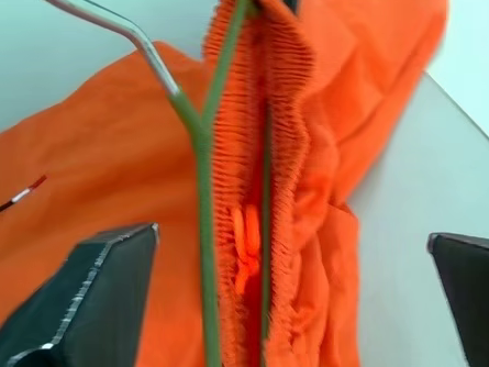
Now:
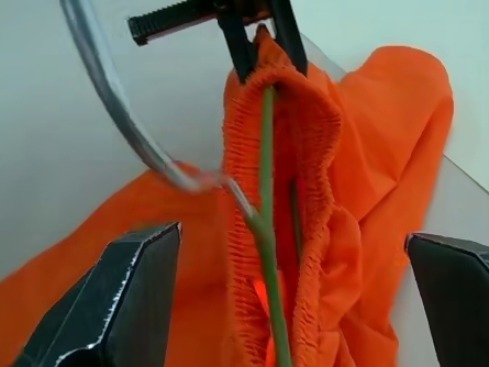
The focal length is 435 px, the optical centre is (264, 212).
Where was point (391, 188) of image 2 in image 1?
[378, 103]
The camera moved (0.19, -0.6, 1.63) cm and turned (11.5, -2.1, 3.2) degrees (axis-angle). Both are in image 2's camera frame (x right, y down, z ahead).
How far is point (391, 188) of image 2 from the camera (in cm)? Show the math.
In image 1: (378, 103)
Lens distortion: small
With the camera's turn undone = (378, 103) rotated by (-11.5, 2.1, -3.2) degrees = (388, 185)
Parallax in x = 388 - 391 = -3 px, too small to triangulate
Estimated depth ≈ 27.3 cm
